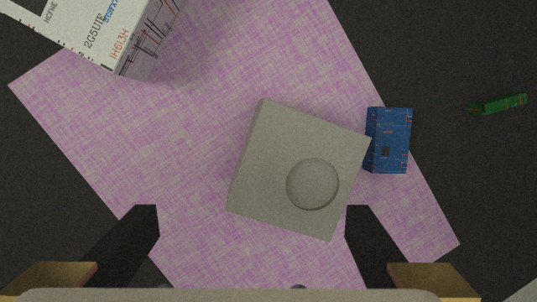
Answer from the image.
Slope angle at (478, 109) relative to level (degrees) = 90
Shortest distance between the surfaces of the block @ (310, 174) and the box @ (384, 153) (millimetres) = 30
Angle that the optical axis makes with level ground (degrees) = 80
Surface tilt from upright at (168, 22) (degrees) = 0
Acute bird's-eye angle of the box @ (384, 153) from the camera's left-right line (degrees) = 88
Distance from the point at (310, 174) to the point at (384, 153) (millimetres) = 106
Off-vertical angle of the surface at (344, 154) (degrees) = 90
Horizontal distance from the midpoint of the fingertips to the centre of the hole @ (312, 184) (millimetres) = 58
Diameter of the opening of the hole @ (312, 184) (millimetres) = 49
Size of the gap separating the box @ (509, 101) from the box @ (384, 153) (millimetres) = 84
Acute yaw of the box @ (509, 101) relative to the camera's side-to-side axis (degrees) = 16
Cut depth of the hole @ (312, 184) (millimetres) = 6
